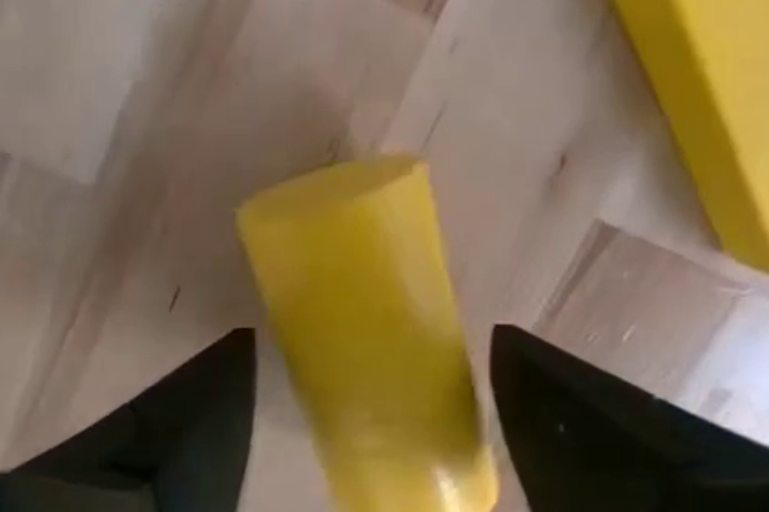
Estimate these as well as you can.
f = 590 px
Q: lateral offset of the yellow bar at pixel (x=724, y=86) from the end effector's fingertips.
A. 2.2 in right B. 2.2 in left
A
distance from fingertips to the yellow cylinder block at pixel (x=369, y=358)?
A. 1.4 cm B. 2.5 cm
B
